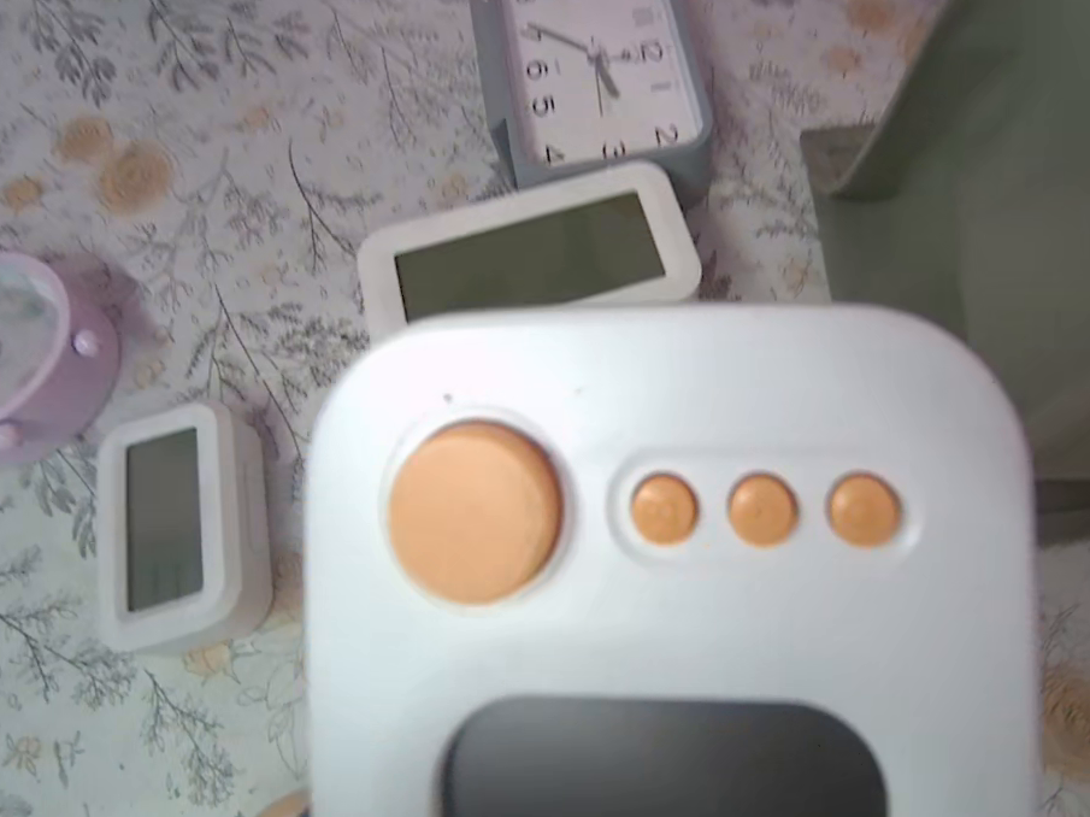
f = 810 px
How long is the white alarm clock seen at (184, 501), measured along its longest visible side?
Approximately 9.1 cm.

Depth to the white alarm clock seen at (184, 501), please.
Approximately 32.0 cm.

